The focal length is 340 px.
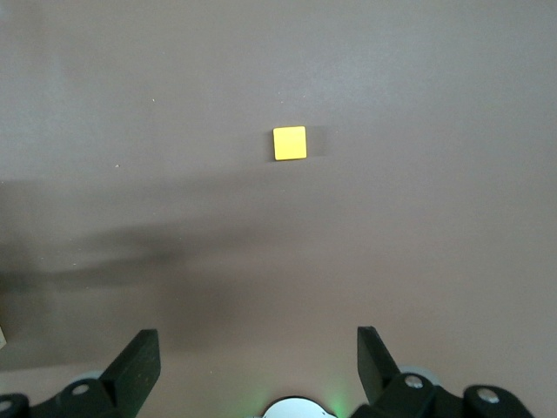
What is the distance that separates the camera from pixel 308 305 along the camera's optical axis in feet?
2.15

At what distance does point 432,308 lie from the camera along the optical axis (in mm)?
648

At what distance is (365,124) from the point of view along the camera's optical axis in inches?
22.33

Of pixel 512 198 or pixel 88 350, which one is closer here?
pixel 512 198

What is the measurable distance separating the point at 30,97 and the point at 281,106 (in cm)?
43.1

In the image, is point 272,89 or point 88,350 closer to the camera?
point 272,89

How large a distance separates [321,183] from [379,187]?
10.1cm

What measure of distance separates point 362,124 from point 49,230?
1.989 feet

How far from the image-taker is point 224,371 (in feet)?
2.29

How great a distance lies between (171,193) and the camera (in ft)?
1.99

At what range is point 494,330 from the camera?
65.6 centimetres

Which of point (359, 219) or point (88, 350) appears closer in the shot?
point (359, 219)

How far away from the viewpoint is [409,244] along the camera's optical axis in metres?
0.62

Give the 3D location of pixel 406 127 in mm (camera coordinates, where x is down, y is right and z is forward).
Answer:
(-140, 211, 566)

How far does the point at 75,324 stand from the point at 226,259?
34.9cm

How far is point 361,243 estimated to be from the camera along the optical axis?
61.9 cm

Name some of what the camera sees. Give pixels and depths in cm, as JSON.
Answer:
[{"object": "block", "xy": [290, 143], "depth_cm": 54.3}]

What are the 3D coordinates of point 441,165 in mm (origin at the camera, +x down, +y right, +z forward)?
(-78, 278, 580)
